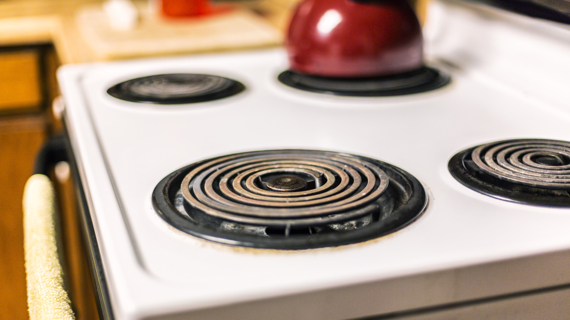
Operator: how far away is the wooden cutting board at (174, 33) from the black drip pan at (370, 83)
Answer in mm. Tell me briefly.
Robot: Around 527 millimetres.
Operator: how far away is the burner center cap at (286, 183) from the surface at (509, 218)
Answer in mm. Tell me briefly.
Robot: Around 210 millimetres.
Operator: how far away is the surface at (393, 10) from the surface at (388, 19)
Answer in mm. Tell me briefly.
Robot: Around 18 millimetres.
